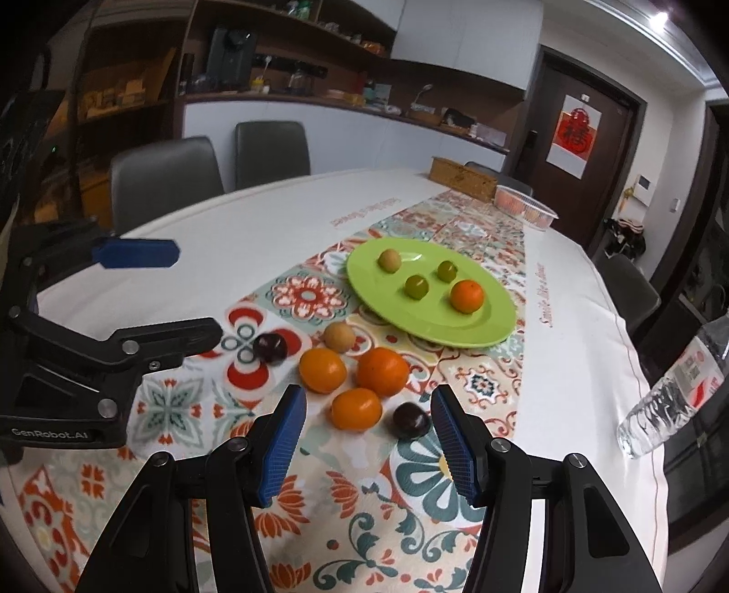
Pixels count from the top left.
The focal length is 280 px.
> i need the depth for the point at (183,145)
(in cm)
60.4 centimeters
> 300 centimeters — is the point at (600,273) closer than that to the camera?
yes
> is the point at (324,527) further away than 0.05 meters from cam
yes
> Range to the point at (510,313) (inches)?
12.4 inches
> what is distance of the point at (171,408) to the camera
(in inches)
6.4 inches
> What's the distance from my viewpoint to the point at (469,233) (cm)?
57.1 centimeters
